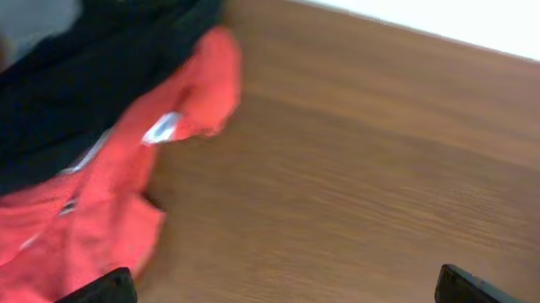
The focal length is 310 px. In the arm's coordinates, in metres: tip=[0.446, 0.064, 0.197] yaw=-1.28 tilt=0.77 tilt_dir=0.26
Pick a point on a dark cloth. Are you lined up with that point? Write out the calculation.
Dark cloth: at (56, 100)
Spot straight below the gripper: (280, 277)
Gap right in the image ≈ -0.213 m
Gap up in the image ≈ 0.156 m
Image right, in the arm's axes = (cos(yaw), sin(yaw)) = (cos(-1.28), sin(-1.28)) = (0.287, -0.958)
Image up, in the arm's axes = (-sin(yaw), cos(yaw)) = (0.958, 0.287)
Move = gap right × image right + gap up × image up = -0.213 × (0.287, -0.958) + 0.156 × (0.958, 0.287) = (0.088, 0.249) m
Target = tip + move = (0.446, 0.064) + (0.088, 0.249) = (0.534, 0.313) m
Distance to move = √(0.088² + 0.249²) = 0.264 m
Lined up (within 0.02 m)? 0.264 ≥ 0.02, so no
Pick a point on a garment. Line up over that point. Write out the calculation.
Garment: at (69, 229)
Spot straight below the gripper: (280, 277)
Gap right in the image ≈ -0.166 m
Gap up in the image ≈ 0.034 m
Image right, in the arm's axes = (cos(yaw), sin(yaw)) = (cos(-1.28), sin(-1.28)) = (0.287, -0.958)
Image up, in the arm's axes = (-sin(yaw), cos(yaw)) = (0.958, 0.287)
Move = gap right × image right + gap up × image up = -0.166 × (0.287, -0.958) + 0.034 × (0.958, 0.287) = (-0.015, 0.169) m
Target = tip + move = (0.446, 0.064) + (-0.015, 0.169) = (0.431, 0.233) m
Distance to move = √((-0.015)² + 0.169²) = 0.170 m
Lined up before moving (within 0.02 m)? 0.170 ≥ 0.02, so no
